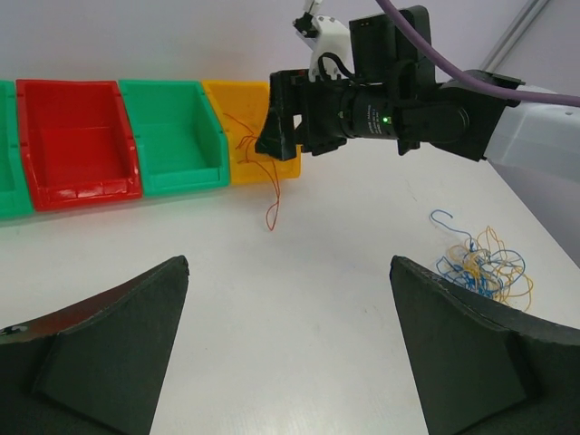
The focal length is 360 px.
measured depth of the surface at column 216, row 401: 370 millimetres
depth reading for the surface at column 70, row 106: 502 millimetres
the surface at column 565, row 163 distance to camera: 279 millimetres
